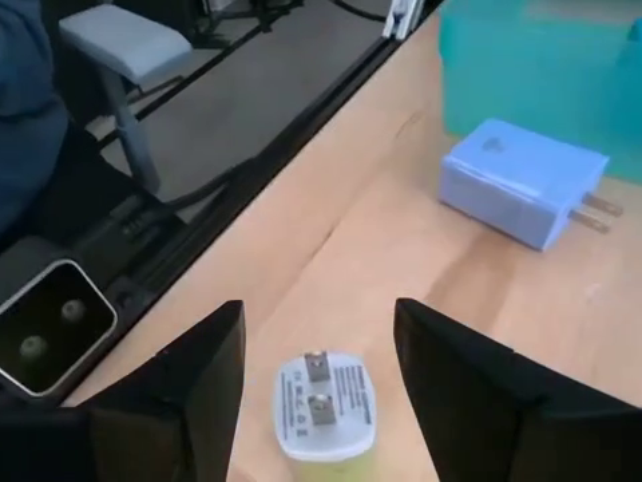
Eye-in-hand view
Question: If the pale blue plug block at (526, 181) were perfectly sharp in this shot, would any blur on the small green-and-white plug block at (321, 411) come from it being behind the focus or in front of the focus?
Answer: in front of the focus

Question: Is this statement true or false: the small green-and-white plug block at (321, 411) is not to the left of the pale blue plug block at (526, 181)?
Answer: false

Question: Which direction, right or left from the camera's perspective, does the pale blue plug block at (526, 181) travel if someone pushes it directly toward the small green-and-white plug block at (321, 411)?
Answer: left

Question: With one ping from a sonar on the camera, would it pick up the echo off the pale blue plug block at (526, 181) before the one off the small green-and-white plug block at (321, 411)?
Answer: no

